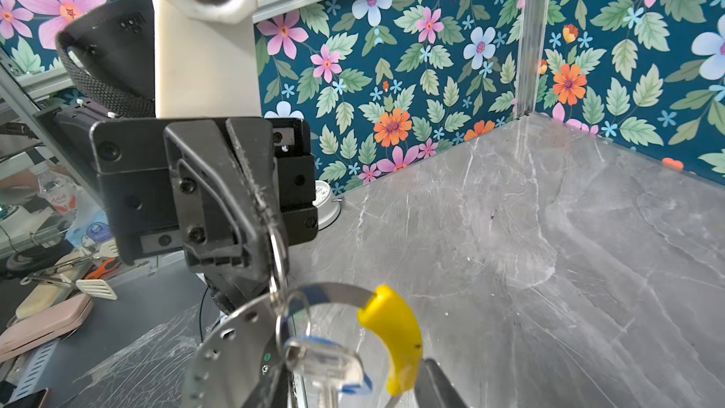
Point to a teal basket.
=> I can't find the teal basket in this picture.
Locate the yellow sleeve with one point.
=> x=393, y=337
